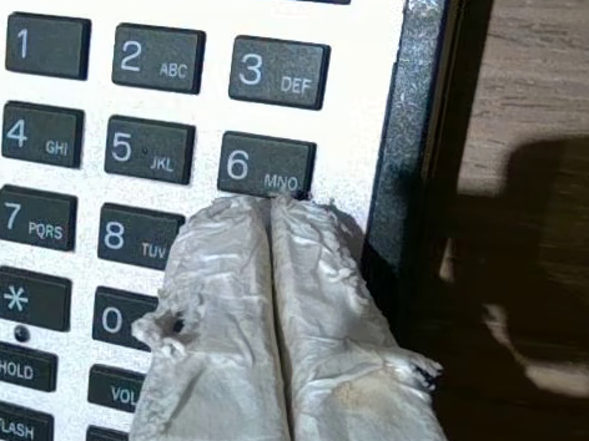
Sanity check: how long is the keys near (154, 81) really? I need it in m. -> Approx. 0.015 meters.
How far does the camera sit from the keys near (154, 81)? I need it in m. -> Approx. 0.131 meters.
